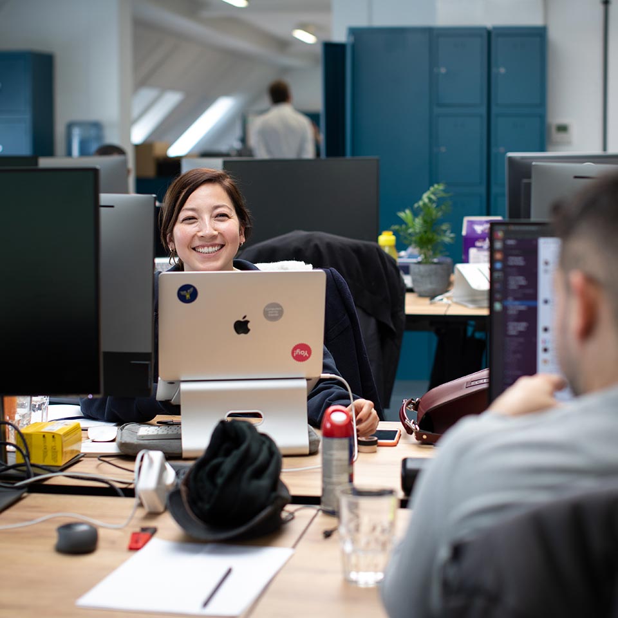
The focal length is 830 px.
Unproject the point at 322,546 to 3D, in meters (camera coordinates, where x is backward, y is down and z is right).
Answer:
(-1.20, 0.34, 0.02)

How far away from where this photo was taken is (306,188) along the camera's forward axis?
11.2 ft

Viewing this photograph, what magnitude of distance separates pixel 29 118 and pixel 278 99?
2.52 m

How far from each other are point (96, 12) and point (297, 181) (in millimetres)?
5614

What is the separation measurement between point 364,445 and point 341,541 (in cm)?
56

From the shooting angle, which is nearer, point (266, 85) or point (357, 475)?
point (357, 475)

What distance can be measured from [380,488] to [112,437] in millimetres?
812

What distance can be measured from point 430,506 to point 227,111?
589 inches

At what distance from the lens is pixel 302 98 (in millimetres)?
15297

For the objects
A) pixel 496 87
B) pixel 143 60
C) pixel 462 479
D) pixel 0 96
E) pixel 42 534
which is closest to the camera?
pixel 462 479

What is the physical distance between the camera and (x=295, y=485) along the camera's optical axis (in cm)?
145

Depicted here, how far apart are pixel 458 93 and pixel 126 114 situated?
394 centimetres

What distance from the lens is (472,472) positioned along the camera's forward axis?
2.33ft

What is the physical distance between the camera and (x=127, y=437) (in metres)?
1.62

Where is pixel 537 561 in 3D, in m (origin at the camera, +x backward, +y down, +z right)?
(-0.66, 0.20, 0.18)

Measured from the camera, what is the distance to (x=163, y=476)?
1.35m

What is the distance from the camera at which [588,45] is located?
577 cm

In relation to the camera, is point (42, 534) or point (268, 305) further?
point (268, 305)

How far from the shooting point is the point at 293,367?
162cm

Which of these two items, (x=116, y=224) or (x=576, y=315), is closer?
(x=576, y=315)

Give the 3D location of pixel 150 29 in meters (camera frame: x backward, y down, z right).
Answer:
(-10.09, -3.39, -1.91)

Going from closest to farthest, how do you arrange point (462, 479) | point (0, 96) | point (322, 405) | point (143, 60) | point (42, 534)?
point (462, 479)
point (42, 534)
point (322, 405)
point (0, 96)
point (143, 60)

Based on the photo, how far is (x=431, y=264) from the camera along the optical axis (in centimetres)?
346
